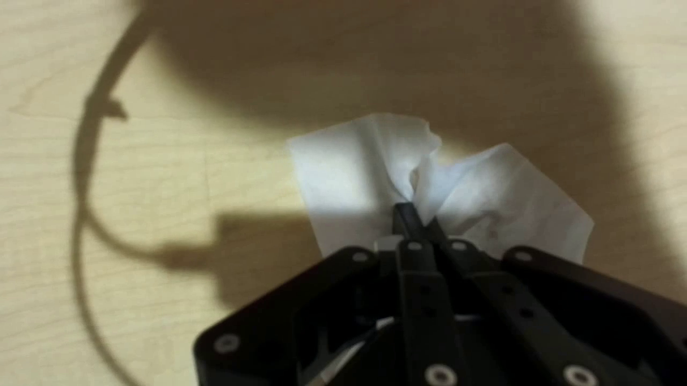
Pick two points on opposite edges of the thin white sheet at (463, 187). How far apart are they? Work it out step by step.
Physical size ≈ 11.5 cm
Edge pixels: (298, 183), (562, 190)
Size in the image = √((562 - 298)² + (190 - 183)²) = 264 px
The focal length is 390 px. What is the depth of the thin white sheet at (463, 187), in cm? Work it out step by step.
Distance = focal length · physical size / size in the image = 390 · 11.5 / 264 = 17.0 cm
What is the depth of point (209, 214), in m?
0.181
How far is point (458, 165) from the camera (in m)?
0.168
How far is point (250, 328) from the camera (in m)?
0.090
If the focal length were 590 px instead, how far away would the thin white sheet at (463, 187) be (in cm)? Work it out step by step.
Distance = focal length · physical size / size in the image = 590 · 11.5 / 264 = 25.7 cm
